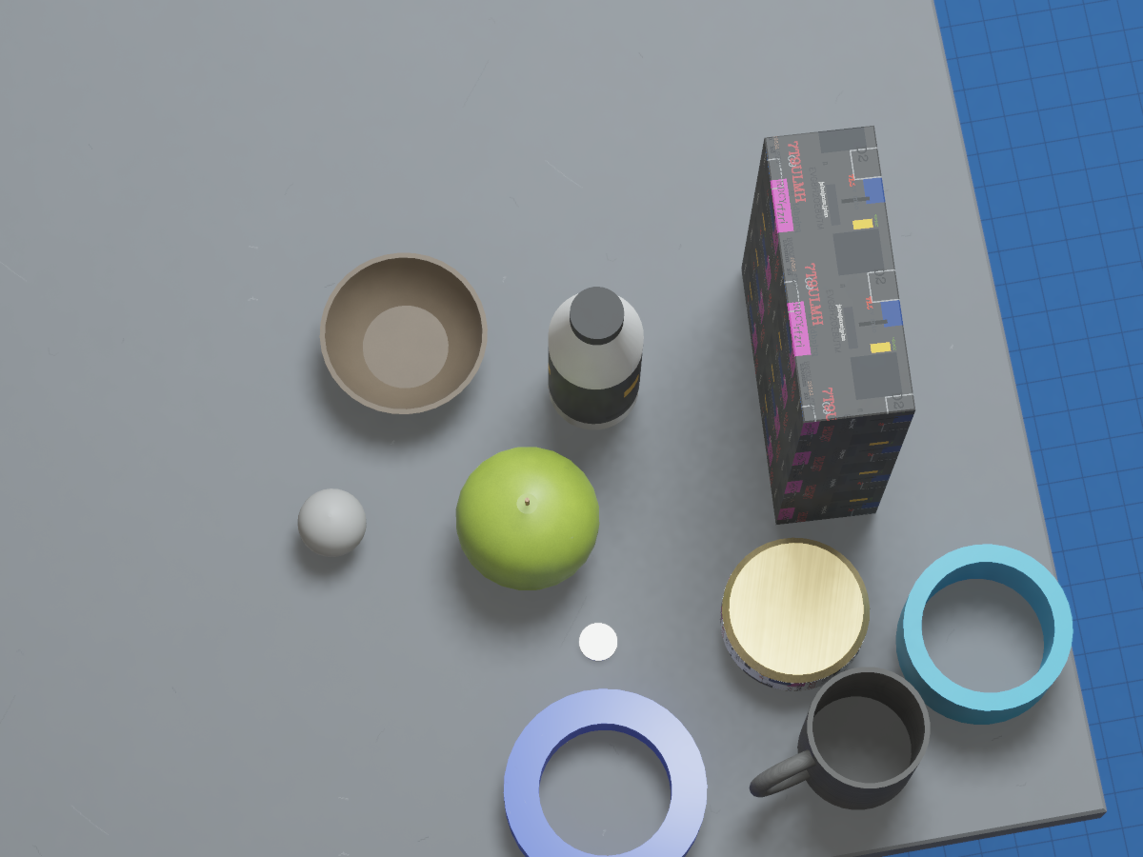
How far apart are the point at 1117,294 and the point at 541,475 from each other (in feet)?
3.930

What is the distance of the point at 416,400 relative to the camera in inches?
85.75

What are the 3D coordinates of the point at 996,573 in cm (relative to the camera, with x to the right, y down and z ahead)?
(24.6, 8.4, 214.8)

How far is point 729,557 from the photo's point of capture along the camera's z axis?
2170mm

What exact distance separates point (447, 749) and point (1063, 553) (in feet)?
3.642

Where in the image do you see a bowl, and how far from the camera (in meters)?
(403, 333), 2.198 meters

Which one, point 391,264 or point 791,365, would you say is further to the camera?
point 391,264

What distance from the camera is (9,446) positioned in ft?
7.166

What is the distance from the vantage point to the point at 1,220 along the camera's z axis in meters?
2.218

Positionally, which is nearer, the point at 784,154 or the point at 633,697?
the point at 784,154

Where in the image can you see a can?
[794, 614]

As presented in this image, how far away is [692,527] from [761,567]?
0.060 m

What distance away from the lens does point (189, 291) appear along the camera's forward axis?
2208 mm

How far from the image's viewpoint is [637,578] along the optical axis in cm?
216.7

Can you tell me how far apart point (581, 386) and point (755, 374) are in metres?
0.144

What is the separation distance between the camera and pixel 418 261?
2180mm

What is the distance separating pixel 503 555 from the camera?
2.103 m

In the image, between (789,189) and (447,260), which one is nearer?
(789,189)

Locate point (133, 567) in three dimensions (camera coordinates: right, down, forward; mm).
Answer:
(-255, 81, 2167)
